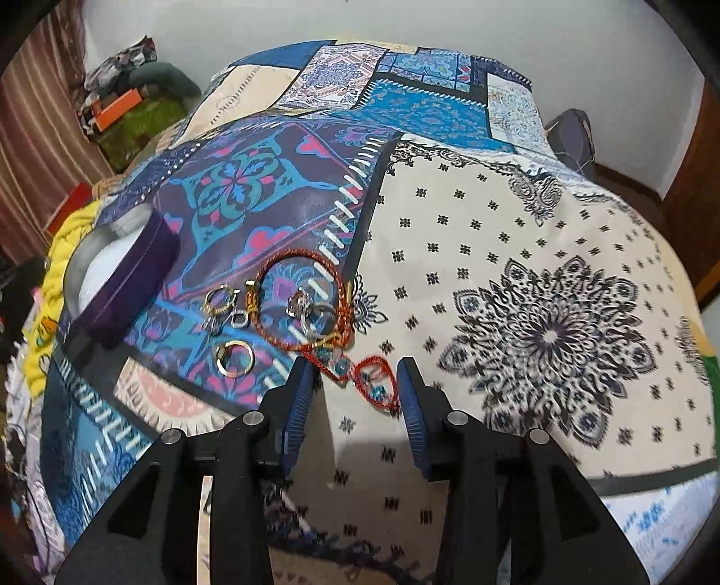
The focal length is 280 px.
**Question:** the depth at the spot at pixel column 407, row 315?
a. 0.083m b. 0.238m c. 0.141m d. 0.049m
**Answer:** c. 0.141m

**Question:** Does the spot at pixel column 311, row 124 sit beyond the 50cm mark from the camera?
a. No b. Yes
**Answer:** a. No

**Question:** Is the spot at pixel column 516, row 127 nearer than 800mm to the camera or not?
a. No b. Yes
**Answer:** b. Yes

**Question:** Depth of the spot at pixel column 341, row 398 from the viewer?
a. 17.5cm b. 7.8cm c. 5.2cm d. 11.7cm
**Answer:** d. 11.7cm

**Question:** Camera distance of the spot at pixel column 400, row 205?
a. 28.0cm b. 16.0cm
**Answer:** b. 16.0cm

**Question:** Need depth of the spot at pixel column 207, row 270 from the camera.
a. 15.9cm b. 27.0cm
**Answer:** a. 15.9cm

